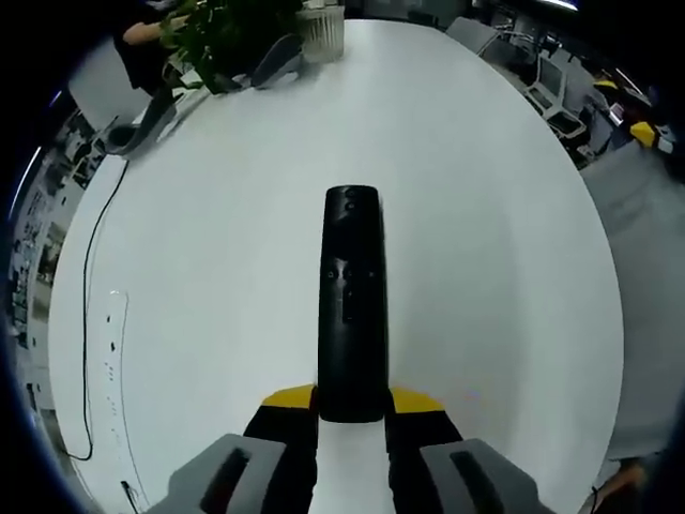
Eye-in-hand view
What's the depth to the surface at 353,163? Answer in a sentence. The estimated depth of the surface at 353,163 from the camera is 18.1 centimetres.
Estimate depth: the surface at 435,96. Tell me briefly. The depth at the surface at 435,96 is 22.7 centimetres.
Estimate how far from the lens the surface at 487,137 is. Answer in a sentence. From where the picture was taken, the surface at 487,137 is about 20.0 centimetres away.
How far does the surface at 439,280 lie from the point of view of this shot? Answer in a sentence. The distance from the camera to the surface at 439,280 is 14.7 centimetres.
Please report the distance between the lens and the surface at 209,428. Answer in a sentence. The camera sees the surface at 209,428 at a depth of 11.4 centimetres.
